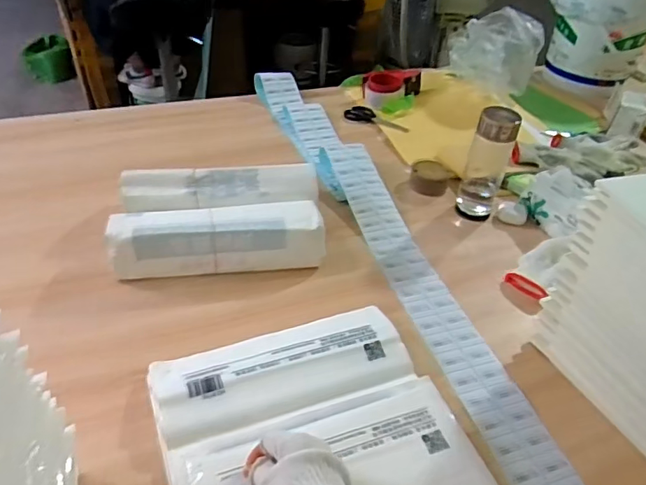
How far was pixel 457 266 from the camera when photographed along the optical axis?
2.670ft

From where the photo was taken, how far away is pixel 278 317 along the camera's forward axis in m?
0.706

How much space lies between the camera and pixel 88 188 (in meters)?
0.958

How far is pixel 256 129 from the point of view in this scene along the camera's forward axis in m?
1.083

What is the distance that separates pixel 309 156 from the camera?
1.042 metres

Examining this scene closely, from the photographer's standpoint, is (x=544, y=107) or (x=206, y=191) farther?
(x=544, y=107)

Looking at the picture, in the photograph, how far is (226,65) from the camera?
8.885ft

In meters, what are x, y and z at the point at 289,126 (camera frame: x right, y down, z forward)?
(-0.072, -0.246, 1.100)

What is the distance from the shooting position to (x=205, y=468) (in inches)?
20.11

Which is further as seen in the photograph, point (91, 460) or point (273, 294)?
point (273, 294)

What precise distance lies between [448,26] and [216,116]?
2.323 ft

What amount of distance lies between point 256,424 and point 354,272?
0.276 meters

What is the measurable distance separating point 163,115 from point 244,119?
172 millimetres

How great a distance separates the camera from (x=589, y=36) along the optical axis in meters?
1.255

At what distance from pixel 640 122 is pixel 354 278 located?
79.7cm

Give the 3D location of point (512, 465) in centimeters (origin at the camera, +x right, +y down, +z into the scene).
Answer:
(21.1, 24.9, 56.8)

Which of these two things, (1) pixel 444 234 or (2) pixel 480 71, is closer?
(1) pixel 444 234

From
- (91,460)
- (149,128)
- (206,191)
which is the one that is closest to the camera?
(91,460)

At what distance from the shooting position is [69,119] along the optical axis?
105.4cm

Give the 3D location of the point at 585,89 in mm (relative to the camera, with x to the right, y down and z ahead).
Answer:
(633, -367, 1240)

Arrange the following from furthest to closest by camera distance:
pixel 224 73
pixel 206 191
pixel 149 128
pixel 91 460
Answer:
pixel 224 73 > pixel 149 128 > pixel 206 191 > pixel 91 460

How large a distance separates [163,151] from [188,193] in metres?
0.328

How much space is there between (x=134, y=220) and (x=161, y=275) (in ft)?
0.281
